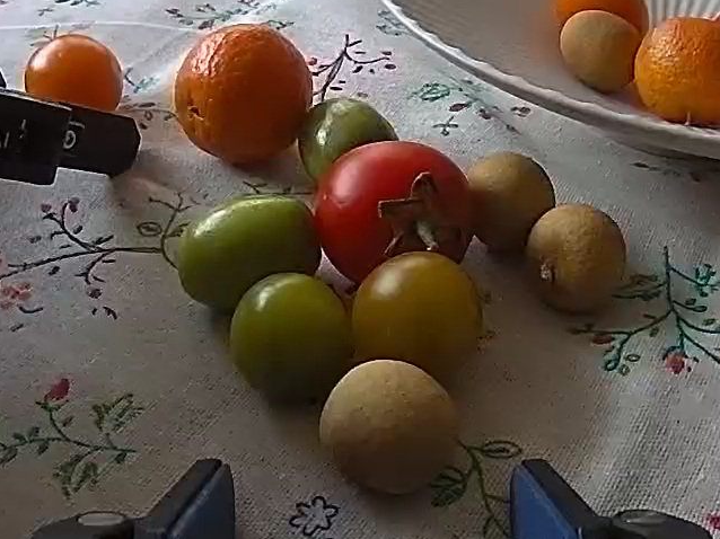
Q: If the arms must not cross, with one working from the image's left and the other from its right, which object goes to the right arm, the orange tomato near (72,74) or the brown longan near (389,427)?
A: The brown longan
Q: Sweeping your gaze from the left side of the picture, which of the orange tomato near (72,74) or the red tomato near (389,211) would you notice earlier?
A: The orange tomato
